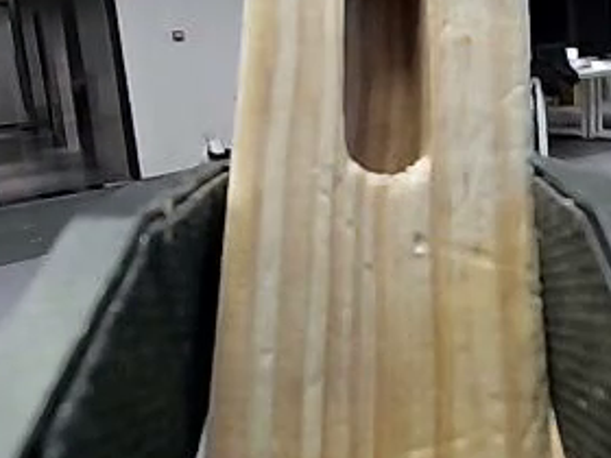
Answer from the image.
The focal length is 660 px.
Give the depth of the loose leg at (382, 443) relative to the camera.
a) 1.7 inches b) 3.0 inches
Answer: b)
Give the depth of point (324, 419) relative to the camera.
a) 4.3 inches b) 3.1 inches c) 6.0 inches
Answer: b)
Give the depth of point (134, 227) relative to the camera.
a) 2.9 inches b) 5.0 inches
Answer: a)
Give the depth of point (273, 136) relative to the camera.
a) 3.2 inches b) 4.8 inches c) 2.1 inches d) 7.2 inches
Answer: a)
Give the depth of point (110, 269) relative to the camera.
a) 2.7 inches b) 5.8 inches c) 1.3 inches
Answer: a)
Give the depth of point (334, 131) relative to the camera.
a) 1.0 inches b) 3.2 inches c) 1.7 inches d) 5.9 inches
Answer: b)
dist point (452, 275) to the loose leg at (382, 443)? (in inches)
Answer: 0.8 inches
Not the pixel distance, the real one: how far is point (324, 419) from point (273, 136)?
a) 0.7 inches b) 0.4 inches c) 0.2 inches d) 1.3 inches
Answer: d)
